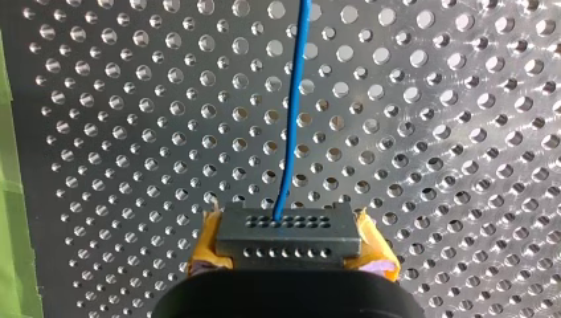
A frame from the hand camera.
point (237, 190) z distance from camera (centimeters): 26.6
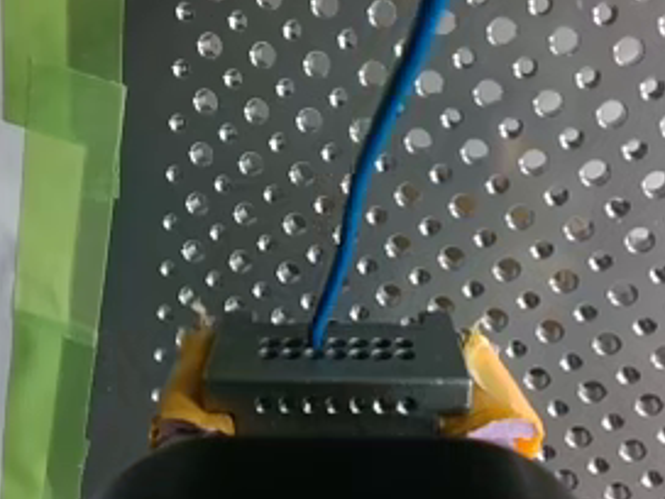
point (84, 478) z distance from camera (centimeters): 34.3
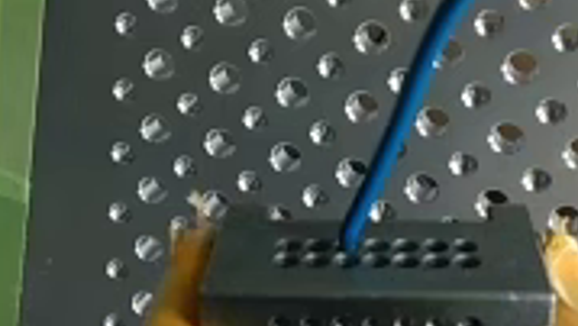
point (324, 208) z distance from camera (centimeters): 28.0
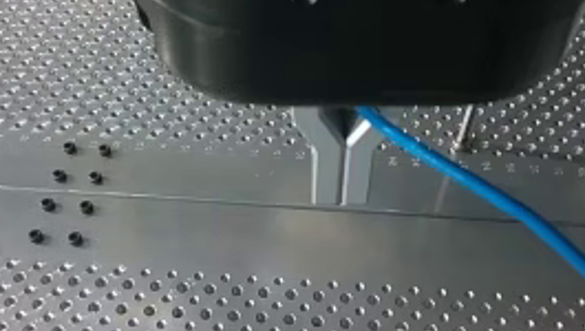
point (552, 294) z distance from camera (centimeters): 49.7
